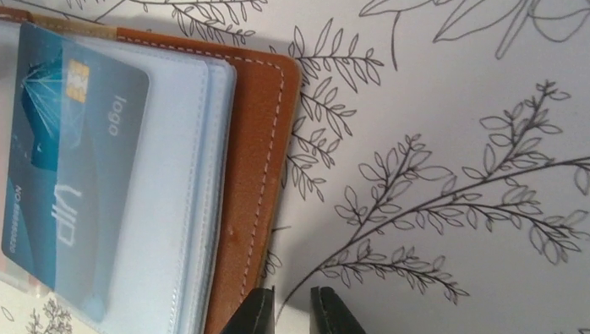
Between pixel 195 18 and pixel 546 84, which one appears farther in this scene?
pixel 195 18

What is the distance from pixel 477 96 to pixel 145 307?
0.342 ft

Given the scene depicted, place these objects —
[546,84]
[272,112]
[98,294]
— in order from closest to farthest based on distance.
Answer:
[546,84]
[272,112]
[98,294]

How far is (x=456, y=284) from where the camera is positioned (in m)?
0.081

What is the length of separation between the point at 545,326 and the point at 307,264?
54 mm

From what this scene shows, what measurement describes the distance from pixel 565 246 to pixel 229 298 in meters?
0.081

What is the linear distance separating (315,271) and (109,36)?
9.0cm

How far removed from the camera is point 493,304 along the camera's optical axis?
7.8cm

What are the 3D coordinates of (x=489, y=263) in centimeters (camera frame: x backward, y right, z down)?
(-7.7, 4.2, 2.1)

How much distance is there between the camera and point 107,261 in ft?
0.363

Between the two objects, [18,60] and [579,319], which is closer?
[579,319]

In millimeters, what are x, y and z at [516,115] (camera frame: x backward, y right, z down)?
(-72, 44, -10)

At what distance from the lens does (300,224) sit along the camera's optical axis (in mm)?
95

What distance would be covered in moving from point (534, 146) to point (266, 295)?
0.066 m

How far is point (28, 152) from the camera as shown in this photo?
0.119 meters

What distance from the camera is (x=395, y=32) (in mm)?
80

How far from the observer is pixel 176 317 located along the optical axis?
0.335 feet

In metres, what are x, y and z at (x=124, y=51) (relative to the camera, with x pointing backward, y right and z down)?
(-0.099, -0.046, -0.031)

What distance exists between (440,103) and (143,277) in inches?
3.65

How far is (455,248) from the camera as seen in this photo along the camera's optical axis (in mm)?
80

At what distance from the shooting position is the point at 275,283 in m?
0.101

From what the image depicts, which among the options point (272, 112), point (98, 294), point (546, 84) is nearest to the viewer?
point (546, 84)
